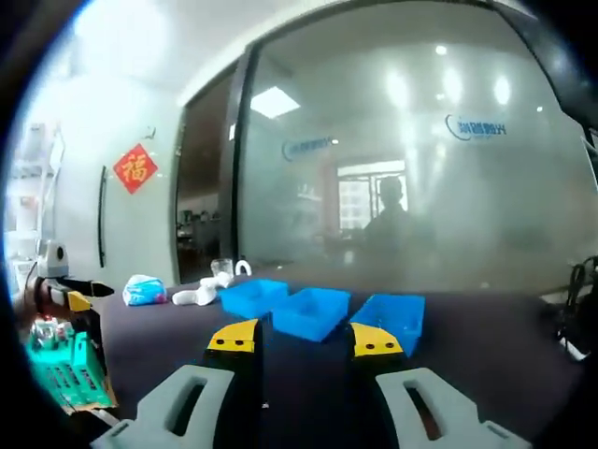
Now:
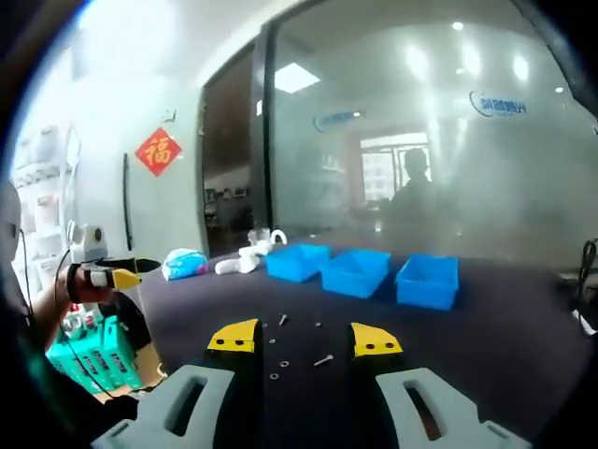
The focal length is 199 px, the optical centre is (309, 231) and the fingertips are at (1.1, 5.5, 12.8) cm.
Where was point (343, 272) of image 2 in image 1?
[296, 313]
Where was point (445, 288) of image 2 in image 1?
[407, 333]
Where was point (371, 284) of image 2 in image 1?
[326, 326]
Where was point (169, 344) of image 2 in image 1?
[125, 374]
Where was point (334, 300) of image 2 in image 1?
[285, 343]
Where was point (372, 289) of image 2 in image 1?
[326, 331]
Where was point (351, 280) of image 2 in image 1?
[304, 321]
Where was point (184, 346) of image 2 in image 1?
[140, 376]
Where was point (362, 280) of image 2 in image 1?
[316, 321]
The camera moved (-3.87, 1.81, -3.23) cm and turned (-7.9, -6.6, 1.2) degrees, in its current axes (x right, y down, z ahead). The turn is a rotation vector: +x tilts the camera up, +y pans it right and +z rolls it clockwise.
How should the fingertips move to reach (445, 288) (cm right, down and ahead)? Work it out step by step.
Same point in image 1: (407, 333)
Lens distortion: too large to triangulate
Depth ≈ 26.6 cm
Right of the camera ≈ 22.6 cm
Down from the camera ≈ 9.6 cm
Offset = (right, down, depth) − fingertips = (22.6, 9.6, 26.6) − (1.1, 5.5, 12.8) = (21.5, 4.1, 13.8) cm
If I closed now, would that point be between the fingertips? no
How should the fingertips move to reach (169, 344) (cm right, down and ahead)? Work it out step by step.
Same point in image 1: (125, 374)
Lens distortion: too large to triangulate
Depth ≈ 21.0 cm
Right of the camera ≈ -21.6 cm
Down from the camera ≈ 17.5 cm
Offset = (right, down, depth) − fingertips = (-21.6, 17.5, 21.0) − (1.1, 5.5, 12.8) = (-22.7, 12.0, 8.2) cm
If I closed now, would that point be between the fingertips? no
